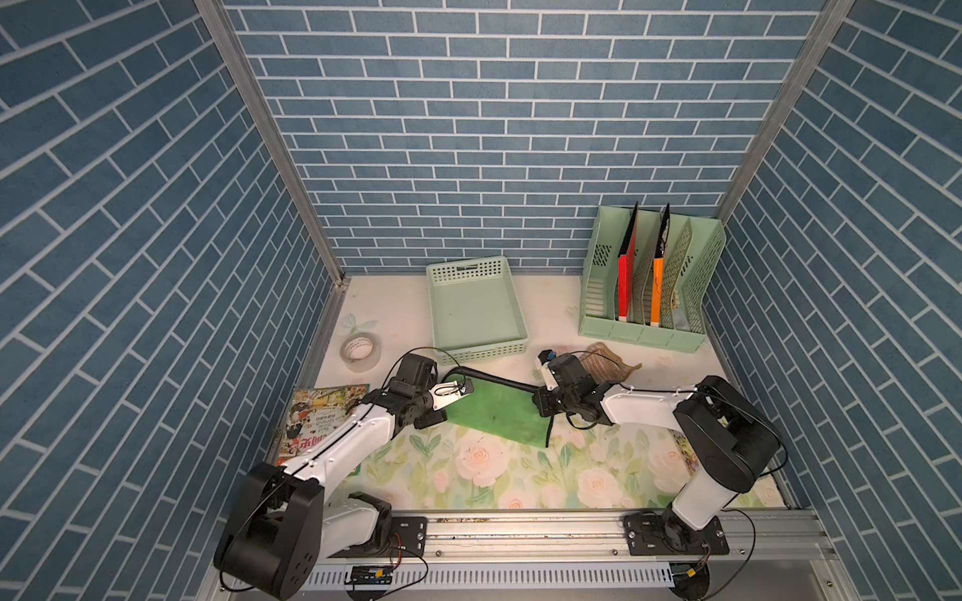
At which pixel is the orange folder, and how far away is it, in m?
(659, 259), 0.849 m
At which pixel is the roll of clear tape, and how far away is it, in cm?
(361, 352), 103.0 cm
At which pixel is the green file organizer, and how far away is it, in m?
(654, 271), 0.864 m
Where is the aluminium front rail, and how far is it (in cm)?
(581, 556), 73.5 cm
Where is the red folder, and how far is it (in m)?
(625, 264), 0.880 m
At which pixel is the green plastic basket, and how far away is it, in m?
(475, 314), 1.127 m
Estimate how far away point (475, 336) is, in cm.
108.0
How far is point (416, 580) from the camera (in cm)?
70.1
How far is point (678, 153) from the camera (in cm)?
94.9
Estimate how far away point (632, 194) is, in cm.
104.3
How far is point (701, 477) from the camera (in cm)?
54.5
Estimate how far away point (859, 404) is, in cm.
68.2
